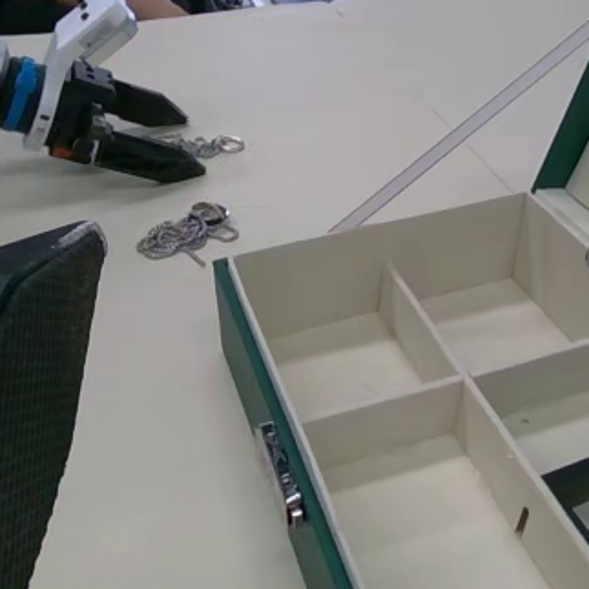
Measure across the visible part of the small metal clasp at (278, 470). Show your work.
True size ≈ 3.6 cm
Edge pixels: (261, 424), (300, 526)
Size in the image = √((300 - 261)² + (526 - 424)²) = 109 px
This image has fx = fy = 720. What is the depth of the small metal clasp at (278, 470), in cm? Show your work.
Depth = focal length × true size / size in the image = 720 × 3.6 / 109 = 23.8 cm
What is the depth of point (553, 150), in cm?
36.1
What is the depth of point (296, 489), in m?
0.232
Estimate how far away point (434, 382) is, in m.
0.291
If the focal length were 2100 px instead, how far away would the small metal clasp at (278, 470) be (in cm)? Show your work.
Depth = focal length × true size / size in the image = 2100 × 3.6 / 109 = 69.4 cm
